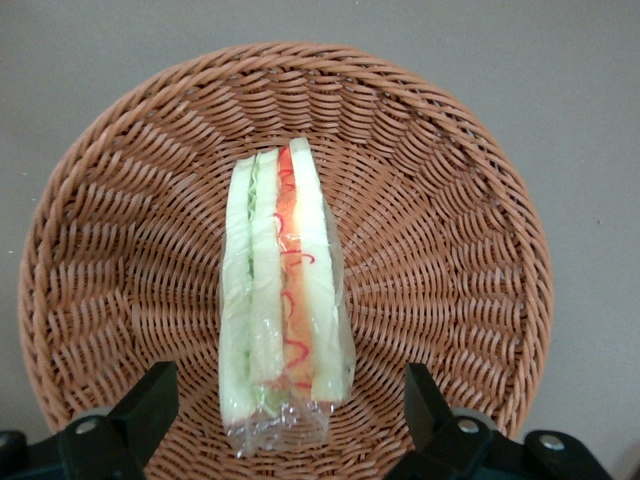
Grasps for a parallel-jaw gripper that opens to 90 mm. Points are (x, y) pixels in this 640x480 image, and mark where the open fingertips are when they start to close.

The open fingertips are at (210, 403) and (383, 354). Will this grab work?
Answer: Yes

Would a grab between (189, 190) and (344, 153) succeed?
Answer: No

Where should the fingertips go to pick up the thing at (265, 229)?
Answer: [[203, 338], [365, 303]]

